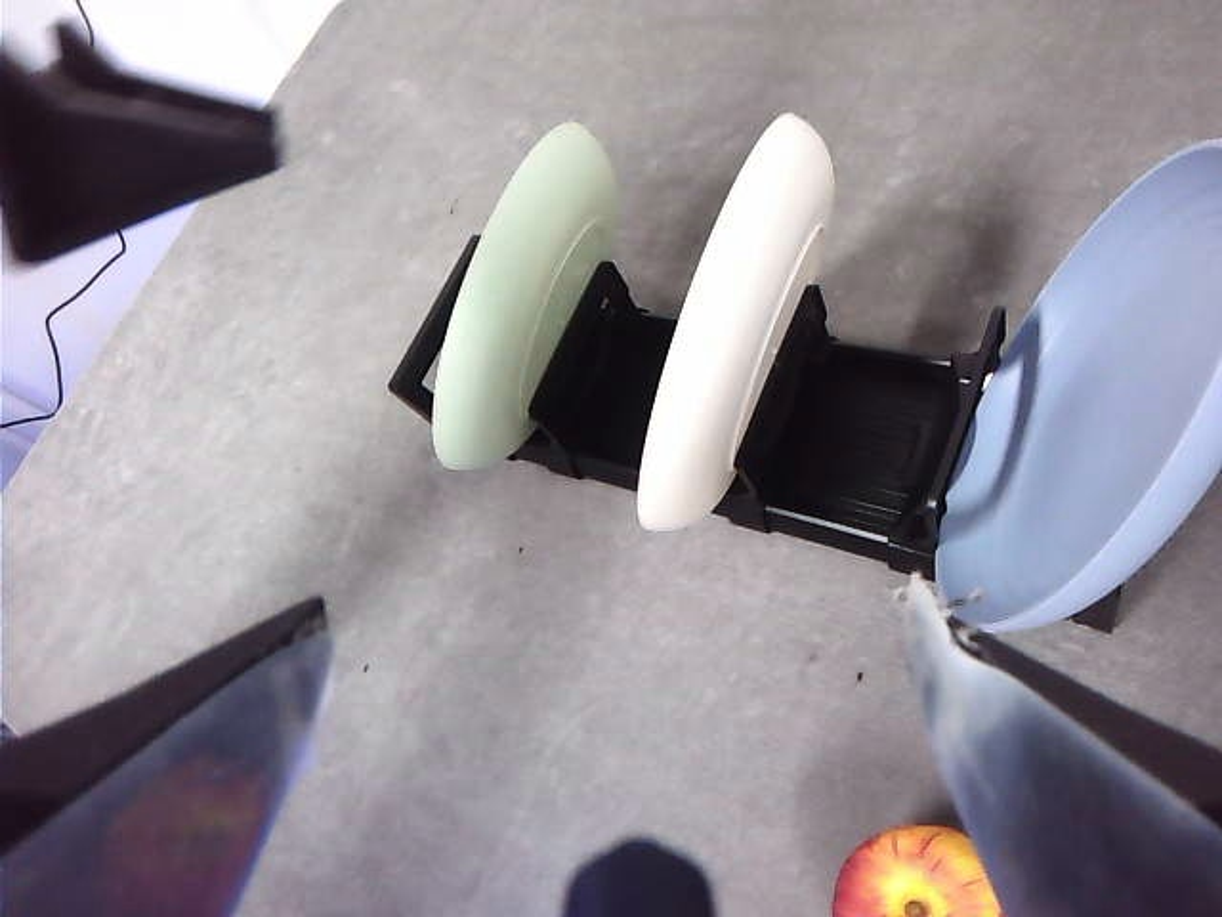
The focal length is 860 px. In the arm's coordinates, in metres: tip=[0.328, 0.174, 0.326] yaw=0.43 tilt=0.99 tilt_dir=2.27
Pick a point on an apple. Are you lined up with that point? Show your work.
Apple: at (917, 877)
Where the gripper would land if lowered vertically: (863, 857)
Offset right in the image ≈ 0.019 m
Offset up in the image ≈ -0.007 m
Image right, in the arm's axes = (cos(yaw), sin(yaw)) = (cos(0.43), sin(0.43)) = (0.909, 0.417)
Image up, in the arm's axes = (-sin(yaw), cos(yaw)) = (-0.417, 0.909)
Move = offset right × image right + offset up × image up = 0.019 × (0.909, 0.417) + (-0.007) × (-0.417, 0.909) = (0.020, 0.002) m
Goal = tip + move = (0.328, 0.174) + (0.020, 0.002) = (0.348, 0.176) m
Distance to move = √(0.020² + 0.002²) = 0.02010 m
Lined up (within 0.02 m)? 0.02010 ≥ 0.02, so no
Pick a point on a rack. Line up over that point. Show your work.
Rack: at (860, 449)
Where the gripper would land if lowered vertically: (863, 857)
Offset right in the image ≈ 0.022 m
Offset up in the image ≈ 0.202 m
Image right, in the arm's axes = (cos(yaw), sin(yaw)) = (cos(0.43), sin(0.43)) = (0.909, 0.417)
Image up, in the arm's axes = (-sin(yaw), cos(yaw)) = (-0.417, 0.909)
Move = offset right × image right + offset up × image up = 0.022 × (0.909, 0.417) + 0.202 × (-0.417, 0.909) = (-0.064, 0.193) m
Goal = tip + move = (0.328, 0.174) + (-0.064, 0.193) = (0.264, 0.367) m
Distance to move = √((-0.064)² + 0.193²) = 0.203 m
Lined up before the move (within 0.02 m)? 0.203 ≥ 0.02, so no
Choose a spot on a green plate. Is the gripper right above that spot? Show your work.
Green plate: at (526, 287)
Where the gripper would land if lowered vertically: (863, 857)
Offset right in the image ≈ -0.106 m
Offset up in the image ≈ 0.230 m
Image right, in the arm's axes = (cos(yaw), sin(yaw)) = (cos(0.43), sin(0.43)) = (0.909, 0.417)
Image up, in the arm's axes = (-sin(yaw), cos(yaw)) = (-0.417, 0.909)
Move = offset right × image right + offset up × image up = -0.106 × (0.909, 0.417) + 0.230 × (-0.417, 0.909) = (-0.192, 0.165) m
Goal = tip + move = (0.328, 0.174) + (-0.192, 0.165) = (0.136, 0.339) m
Distance to move = √((-0.192)² + 0.165²) = 0.253 m
Lined up (within 0.02 m)? 0.253 ≥ 0.02, so no
